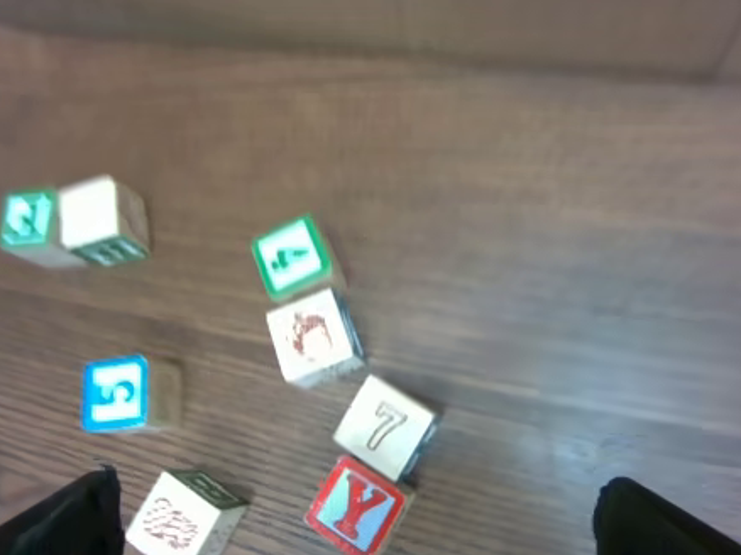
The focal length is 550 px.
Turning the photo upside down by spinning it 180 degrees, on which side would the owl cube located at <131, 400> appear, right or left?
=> Right
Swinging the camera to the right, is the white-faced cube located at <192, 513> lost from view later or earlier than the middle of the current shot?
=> Earlier
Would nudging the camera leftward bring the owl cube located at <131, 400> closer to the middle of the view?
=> Yes
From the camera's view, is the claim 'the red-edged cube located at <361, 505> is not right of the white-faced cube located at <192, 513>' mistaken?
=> Yes
